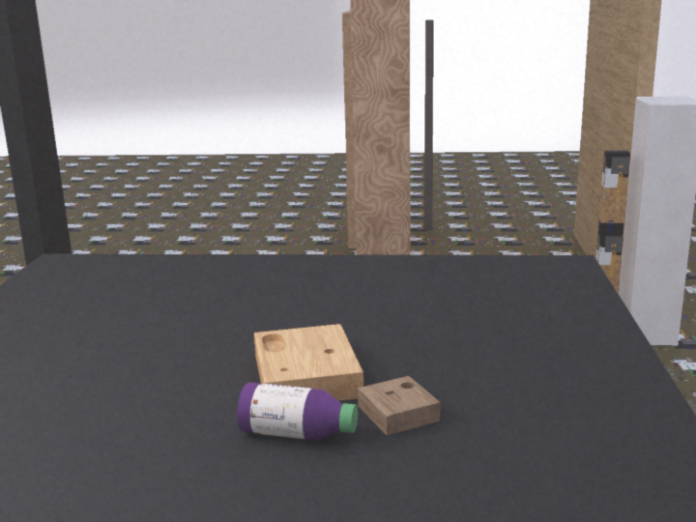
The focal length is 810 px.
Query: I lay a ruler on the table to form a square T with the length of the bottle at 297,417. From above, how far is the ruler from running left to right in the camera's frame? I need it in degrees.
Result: 75
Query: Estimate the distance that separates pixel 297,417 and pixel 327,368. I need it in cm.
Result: 12.1
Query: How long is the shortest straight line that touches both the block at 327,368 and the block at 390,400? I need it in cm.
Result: 1.6
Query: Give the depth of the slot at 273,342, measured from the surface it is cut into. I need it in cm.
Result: 1.0
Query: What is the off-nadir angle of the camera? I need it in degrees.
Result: 71
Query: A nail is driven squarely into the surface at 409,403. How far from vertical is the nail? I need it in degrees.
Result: 0
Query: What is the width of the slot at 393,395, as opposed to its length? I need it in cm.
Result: 1.2
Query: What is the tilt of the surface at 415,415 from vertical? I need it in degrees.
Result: 0
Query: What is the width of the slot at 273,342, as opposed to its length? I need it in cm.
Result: 2.8
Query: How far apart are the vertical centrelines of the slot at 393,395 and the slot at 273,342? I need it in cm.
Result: 19.7
